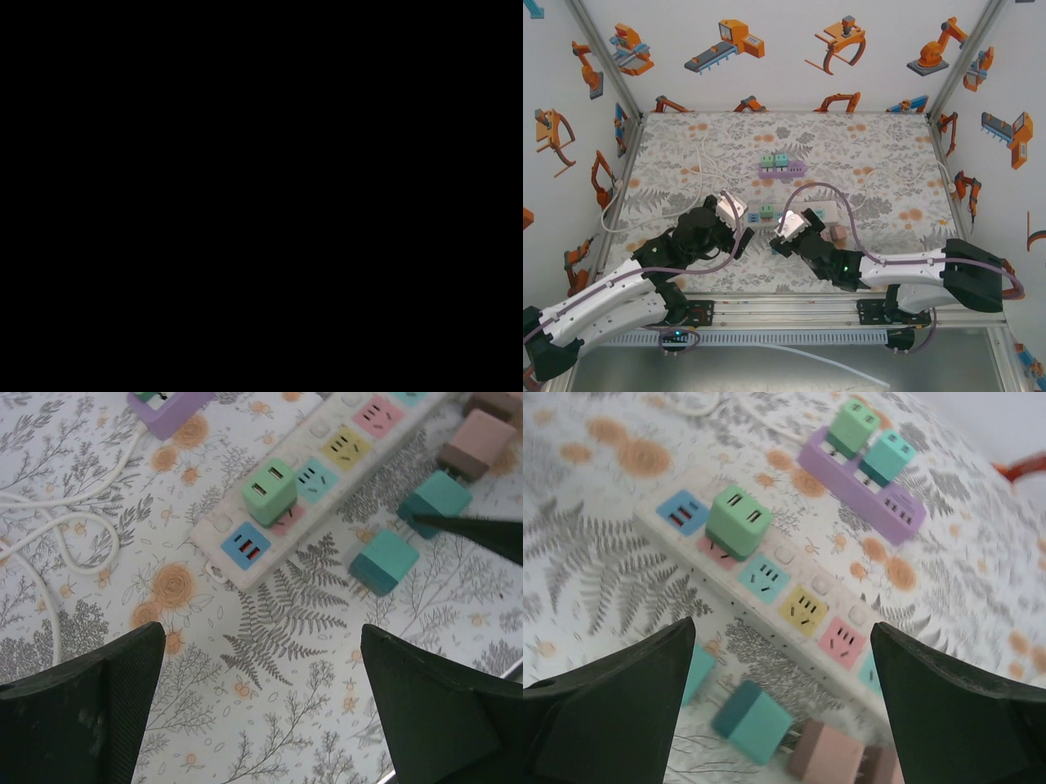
[request] How far does the hand need to go straight ahead to be even with the purple strip @ (864,489)?
[reply] Roughly 229 millimetres.
[request] Sideways distance, fingertips to the purple strip @ (864,489)?
[reply] 86 millimetres to the right.
[request] Is the white socket strip @ (811,569) leftward or rightward of the gripper?
[reply] Right.
[request] Tell me whether the loose teal plug @ (753,720) sits left of the fingers. Write 1 for yes and 0 for no.
[reply] 1
[request] For alignment with the light green plug @ (739,521), what lateral step should the arm take?
[reply] 32 millimetres to the left.
